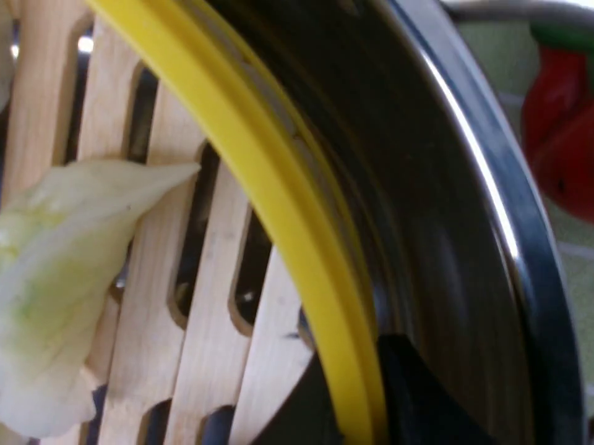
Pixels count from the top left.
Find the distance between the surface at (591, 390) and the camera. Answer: 0.151 m
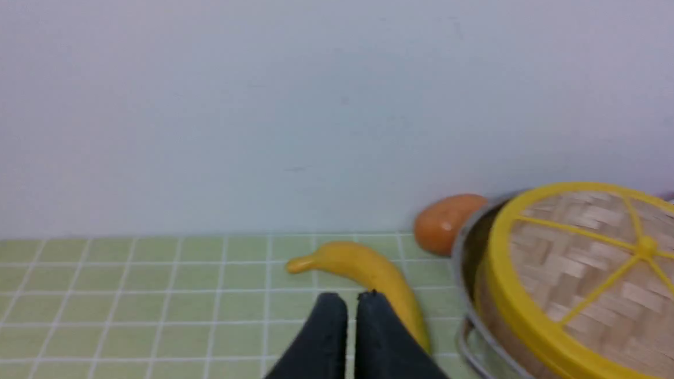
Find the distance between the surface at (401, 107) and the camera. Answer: 0.472 m
